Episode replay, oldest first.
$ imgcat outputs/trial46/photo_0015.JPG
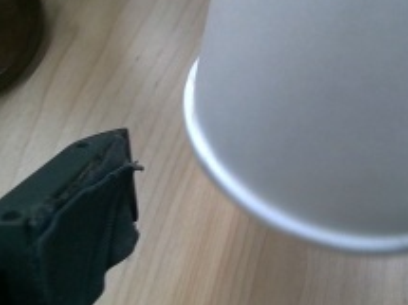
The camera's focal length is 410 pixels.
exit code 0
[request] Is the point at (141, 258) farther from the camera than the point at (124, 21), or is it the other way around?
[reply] point at (124, 21)
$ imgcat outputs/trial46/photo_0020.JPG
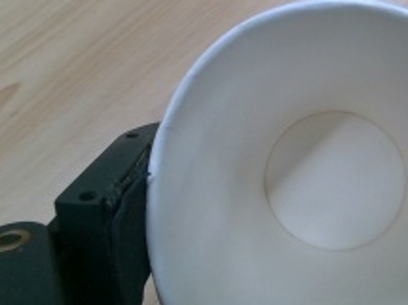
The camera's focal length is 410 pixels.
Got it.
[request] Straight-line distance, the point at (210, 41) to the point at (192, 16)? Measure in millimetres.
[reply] 15
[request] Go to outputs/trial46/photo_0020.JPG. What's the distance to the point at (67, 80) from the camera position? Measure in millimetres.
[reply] 199
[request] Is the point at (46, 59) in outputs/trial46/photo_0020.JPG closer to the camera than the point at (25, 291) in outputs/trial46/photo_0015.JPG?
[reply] No.
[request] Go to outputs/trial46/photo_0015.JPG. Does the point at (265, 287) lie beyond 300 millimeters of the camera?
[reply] No.
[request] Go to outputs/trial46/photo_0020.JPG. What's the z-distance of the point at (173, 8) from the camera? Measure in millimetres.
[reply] 200
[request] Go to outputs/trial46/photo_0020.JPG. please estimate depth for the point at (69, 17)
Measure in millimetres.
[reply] 205
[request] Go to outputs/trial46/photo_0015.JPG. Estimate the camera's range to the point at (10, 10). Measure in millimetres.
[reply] 208
